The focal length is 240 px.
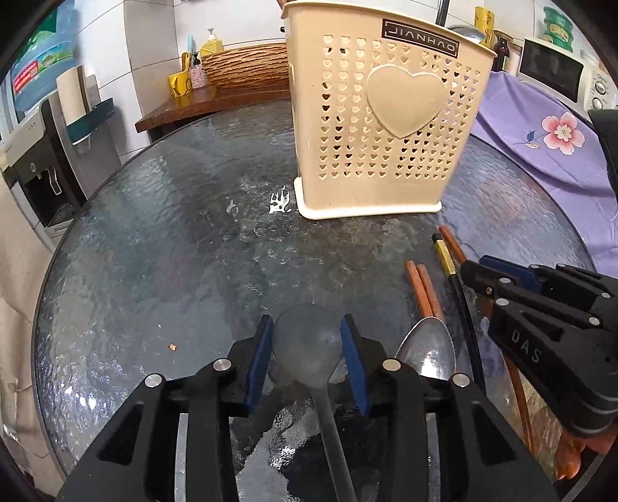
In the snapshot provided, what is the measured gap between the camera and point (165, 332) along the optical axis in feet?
0.412

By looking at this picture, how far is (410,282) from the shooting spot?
0.144m

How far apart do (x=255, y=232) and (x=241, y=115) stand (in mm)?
337

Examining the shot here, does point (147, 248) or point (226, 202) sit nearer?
point (147, 248)

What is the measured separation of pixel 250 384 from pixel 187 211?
7.02 inches

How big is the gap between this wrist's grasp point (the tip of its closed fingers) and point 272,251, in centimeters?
6.0

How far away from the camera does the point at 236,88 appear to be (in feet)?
1.797

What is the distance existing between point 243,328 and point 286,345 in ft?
0.088

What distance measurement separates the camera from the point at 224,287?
0.147 meters

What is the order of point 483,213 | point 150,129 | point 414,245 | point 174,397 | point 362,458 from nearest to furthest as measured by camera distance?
point 174,397
point 362,458
point 414,245
point 483,213
point 150,129

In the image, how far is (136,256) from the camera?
16.4 centimetres

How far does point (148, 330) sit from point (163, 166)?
242 millimetres

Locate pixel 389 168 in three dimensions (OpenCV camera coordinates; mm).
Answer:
(58, -66, 154)

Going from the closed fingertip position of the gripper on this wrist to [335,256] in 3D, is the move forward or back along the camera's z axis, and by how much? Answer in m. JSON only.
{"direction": "forward", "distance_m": 0.032}

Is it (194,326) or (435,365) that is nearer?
(435,365)

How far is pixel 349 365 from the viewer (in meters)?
0.091

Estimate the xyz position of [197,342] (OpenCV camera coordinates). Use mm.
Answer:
(-65, 49, 123)

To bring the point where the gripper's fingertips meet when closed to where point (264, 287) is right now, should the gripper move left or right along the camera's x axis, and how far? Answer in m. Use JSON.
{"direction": "left", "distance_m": 0.028}

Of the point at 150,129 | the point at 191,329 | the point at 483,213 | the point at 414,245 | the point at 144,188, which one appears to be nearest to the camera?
the point at 191,329

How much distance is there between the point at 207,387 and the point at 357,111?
0.503ft

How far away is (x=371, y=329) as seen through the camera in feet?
0.424

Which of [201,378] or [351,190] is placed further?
[351,190]

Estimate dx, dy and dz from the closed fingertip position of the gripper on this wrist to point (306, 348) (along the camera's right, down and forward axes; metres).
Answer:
(-0.001, 0.013, -0.007)

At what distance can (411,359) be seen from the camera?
97 mm

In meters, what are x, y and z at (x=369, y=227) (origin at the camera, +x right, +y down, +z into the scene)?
(0.048, -0.026, 0.181)

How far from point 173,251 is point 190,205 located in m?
0.058

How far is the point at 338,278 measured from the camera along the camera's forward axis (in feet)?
0.497
